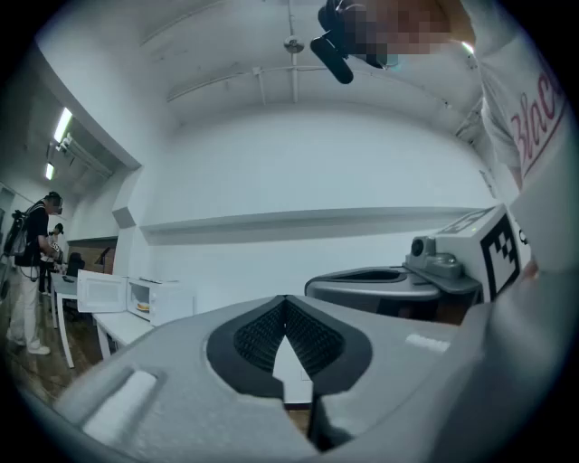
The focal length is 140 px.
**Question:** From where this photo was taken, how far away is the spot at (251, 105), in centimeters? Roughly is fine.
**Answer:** About 140 cm.

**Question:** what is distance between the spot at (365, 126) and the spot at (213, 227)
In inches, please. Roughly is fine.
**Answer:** 73 in

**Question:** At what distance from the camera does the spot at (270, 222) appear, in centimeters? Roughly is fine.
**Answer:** Roughly 103 cm.

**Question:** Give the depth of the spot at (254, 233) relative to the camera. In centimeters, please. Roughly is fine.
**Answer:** 101 cm.

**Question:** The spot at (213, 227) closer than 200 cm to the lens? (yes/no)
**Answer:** Yes.

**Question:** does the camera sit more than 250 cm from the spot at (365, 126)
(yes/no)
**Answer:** No.

